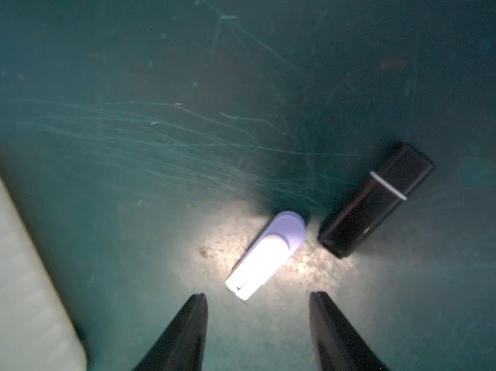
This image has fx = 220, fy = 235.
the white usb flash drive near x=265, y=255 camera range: 121 mm
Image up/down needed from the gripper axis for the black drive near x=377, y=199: up
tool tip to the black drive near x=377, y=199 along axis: 24 mm
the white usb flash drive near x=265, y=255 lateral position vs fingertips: 6 mm to the right
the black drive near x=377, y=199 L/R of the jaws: right
